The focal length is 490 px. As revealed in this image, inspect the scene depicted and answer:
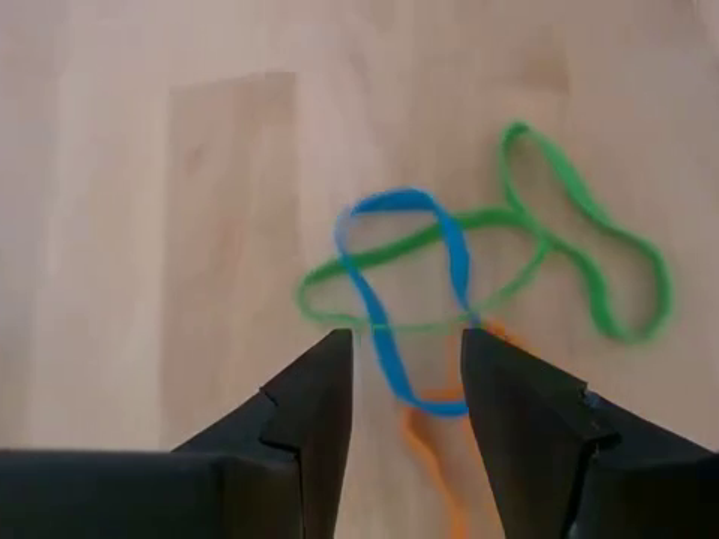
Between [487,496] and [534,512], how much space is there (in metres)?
0.065

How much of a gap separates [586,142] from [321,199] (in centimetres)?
8.7

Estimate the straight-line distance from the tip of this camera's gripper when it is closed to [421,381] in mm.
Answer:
36

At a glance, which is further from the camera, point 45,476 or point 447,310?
point 447,310

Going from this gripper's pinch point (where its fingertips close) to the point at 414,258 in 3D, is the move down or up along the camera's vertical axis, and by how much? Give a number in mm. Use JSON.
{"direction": "up", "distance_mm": 24}

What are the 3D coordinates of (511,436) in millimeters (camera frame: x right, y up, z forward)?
(25, -28, 80)

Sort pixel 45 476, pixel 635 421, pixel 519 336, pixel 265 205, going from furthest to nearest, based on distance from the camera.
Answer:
pixel 265 205
pixel 519 336
pixel 635 421
pixel 45 476

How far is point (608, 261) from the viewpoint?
0.472 ft

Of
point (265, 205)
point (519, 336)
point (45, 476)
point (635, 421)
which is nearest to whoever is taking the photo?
point (45, 476)

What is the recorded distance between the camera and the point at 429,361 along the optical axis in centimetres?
14.3

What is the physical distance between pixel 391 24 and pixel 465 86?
0.037 m

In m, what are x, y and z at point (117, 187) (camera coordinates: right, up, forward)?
(-0.086, 0.029, 0.173)

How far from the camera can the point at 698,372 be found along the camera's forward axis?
0.133m

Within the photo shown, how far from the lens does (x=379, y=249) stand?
0.154 metres

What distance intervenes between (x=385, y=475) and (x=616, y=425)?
0.087m

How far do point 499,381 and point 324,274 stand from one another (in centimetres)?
8.1

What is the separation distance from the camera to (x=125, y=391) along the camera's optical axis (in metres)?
0.153

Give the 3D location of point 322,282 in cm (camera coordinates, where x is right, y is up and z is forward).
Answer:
(-1.2, -0.4, 15.4)

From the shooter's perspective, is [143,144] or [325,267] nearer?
[325,267]

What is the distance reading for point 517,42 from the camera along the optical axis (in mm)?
167

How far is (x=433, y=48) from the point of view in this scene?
0.560ft

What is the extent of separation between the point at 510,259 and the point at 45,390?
0.505 feet

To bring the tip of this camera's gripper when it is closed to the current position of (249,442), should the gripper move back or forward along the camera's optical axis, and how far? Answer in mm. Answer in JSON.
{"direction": "back", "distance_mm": 49}

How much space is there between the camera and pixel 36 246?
17.1 cm

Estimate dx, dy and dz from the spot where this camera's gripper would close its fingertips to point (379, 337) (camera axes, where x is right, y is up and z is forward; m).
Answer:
(-0.005, -0.001, 0.038)

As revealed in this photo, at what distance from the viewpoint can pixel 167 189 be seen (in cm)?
17.0

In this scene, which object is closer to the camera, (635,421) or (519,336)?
(635,421)
